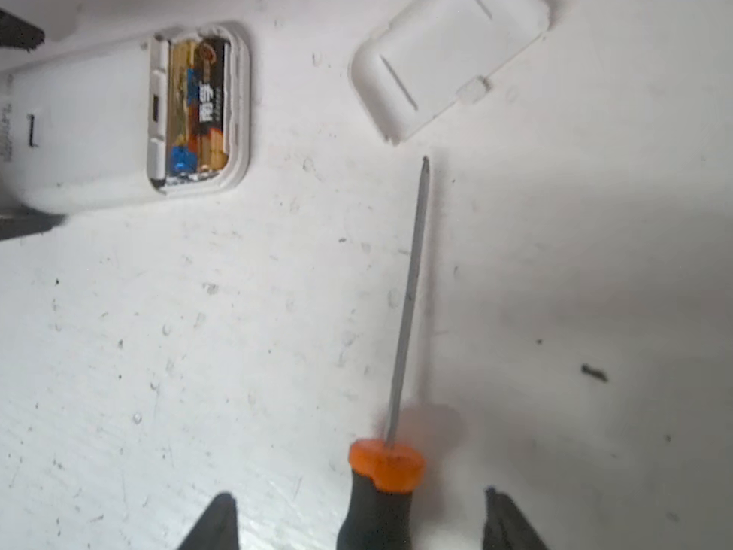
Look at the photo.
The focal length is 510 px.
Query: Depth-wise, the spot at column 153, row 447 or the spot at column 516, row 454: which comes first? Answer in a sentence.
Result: The spot at column 153, row 447 and the spot at column 516, row 454 differ in depth, and the closer of them is the spot at column 516, row 454.
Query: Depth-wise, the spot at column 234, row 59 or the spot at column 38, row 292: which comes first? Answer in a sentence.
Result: The spot at column 234, row 59 and the spot at column 38, row 292 differ in depth, and the closer of them is the spot at column 234, row 59.
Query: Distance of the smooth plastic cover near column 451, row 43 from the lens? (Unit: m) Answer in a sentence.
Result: In this image, the depth of the smooth plastic cover near column 451, row 43 is roughly 0.144 meters.
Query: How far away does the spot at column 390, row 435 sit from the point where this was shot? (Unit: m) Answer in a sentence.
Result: Measured from the camera, the spot at column 390, row 435 is 0.143 meters away.
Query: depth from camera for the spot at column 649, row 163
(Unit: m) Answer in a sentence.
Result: The photo places the spot at column 649, row 163 at a depth of 0.127 meters.
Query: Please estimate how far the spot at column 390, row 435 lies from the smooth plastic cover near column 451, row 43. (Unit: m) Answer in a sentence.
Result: The real-world distance between the spot at column 390, row 435 and the smooth plastic cover near column 451, row 43 is approximately 0.106 meters.
